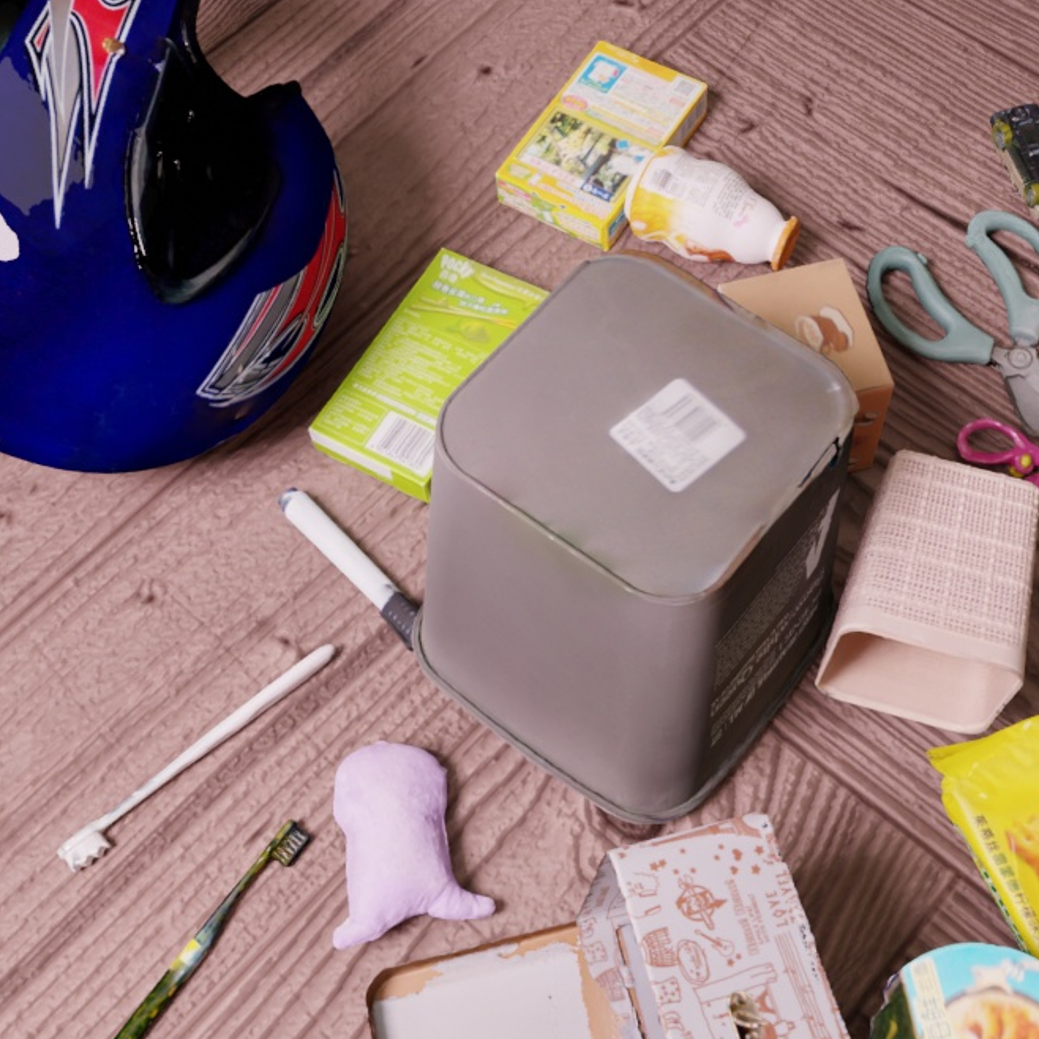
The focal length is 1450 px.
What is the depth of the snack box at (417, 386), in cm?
89.8
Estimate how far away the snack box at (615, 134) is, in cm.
97.7
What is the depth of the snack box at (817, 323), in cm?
85.1
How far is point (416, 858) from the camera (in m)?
0.741
